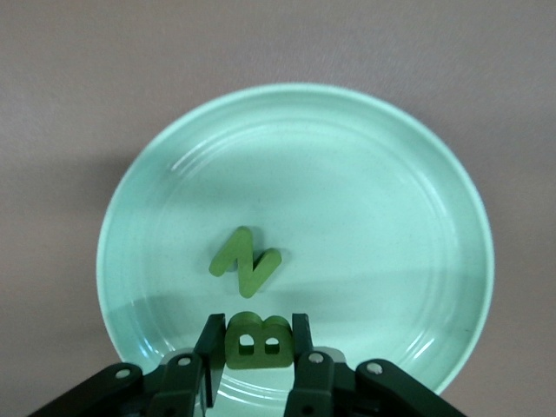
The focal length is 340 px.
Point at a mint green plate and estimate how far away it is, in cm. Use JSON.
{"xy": [339, 182], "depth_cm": 17.5}
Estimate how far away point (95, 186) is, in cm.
18.1
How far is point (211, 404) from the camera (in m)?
0.13
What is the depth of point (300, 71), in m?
0.17
